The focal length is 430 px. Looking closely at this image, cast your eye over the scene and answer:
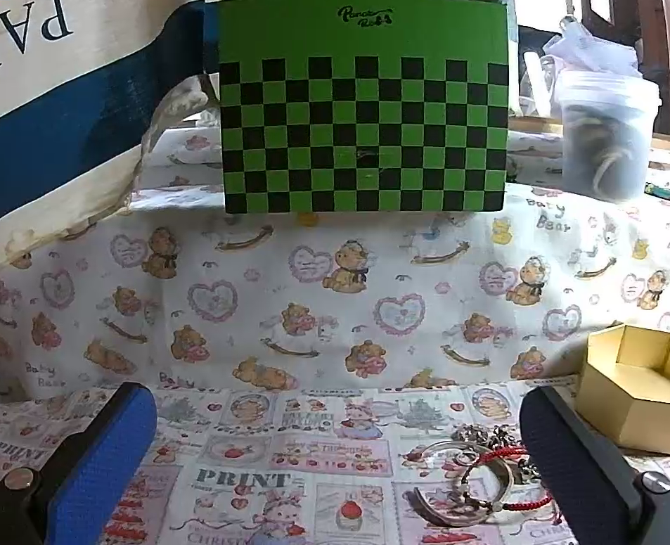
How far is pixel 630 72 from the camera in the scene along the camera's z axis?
41.3 cm

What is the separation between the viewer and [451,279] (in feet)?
0.954

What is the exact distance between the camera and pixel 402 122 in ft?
0.767

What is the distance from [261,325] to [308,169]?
117mm

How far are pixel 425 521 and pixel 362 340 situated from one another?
14.0 cm

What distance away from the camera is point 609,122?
0.270 meters

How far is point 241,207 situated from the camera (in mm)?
252

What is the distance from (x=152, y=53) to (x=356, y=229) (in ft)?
0.615

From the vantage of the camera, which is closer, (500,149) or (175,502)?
(175,502)

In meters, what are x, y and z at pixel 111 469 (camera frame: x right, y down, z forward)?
(-0.048, 0.043, 0.077)

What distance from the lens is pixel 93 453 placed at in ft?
0.237

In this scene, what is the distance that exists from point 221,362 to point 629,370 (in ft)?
1.111

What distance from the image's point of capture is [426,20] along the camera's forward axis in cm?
21.1

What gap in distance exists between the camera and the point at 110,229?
0.275 meters

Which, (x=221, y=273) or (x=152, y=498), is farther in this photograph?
(x=221, y=273)

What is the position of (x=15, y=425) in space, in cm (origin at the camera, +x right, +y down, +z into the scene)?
(-25.1, 12.2, 25.5)

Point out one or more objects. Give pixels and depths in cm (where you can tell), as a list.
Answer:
- empty gold octagonal box (650, 398)
- lidded plastic tub (604, 134): 27.6 cm
- striped curtain (7, 25): 18.2 cm
- green checkered box (365, 106): 23.0 cm

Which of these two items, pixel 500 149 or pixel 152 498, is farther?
pixel 500 149
